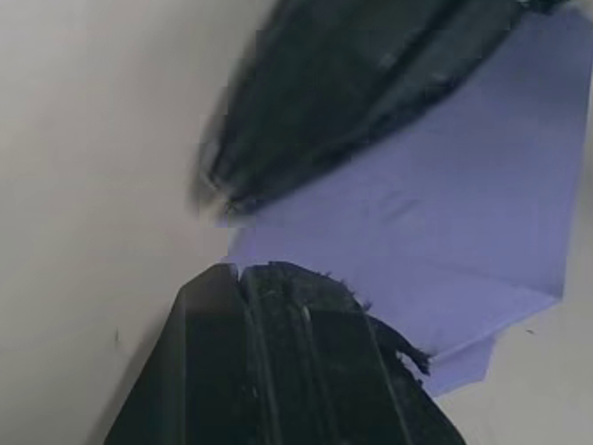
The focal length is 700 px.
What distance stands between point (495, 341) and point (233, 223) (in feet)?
0.138

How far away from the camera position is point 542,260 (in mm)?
116

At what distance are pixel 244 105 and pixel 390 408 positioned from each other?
0.053 meters

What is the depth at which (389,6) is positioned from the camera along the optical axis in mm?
96

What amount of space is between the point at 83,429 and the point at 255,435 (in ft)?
0.106

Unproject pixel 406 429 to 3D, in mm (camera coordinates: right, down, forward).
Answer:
(10, 19, 64)

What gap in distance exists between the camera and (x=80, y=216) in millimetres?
96

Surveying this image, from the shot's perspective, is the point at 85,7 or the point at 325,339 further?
the point at 85,7

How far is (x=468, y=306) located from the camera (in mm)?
107

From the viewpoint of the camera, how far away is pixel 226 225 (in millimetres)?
103

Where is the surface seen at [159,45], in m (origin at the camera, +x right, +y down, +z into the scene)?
(-0.023, -0.030, 0.116)

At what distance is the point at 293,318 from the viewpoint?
0.237 feet

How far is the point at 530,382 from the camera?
0.105 meters

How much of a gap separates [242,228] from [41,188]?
0.030 metres

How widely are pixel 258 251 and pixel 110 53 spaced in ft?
0.138

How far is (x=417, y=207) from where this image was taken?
11.0 cm

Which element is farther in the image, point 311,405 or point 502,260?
point 502,260

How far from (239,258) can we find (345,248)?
1.5 cm

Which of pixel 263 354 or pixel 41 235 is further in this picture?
pixel 41 235

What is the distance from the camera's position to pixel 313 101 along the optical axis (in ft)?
0.316

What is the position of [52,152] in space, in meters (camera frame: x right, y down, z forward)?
(-0.036, -0.010, 0.100)
